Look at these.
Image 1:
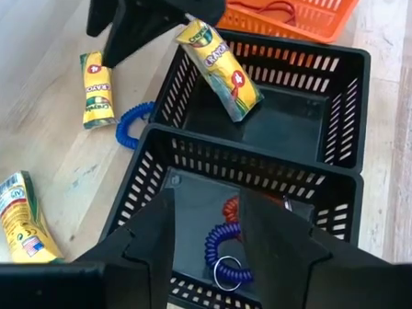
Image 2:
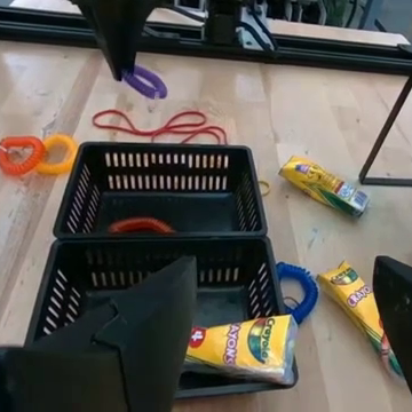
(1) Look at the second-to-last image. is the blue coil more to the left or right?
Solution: Left.
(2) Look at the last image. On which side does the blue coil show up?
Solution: Right.
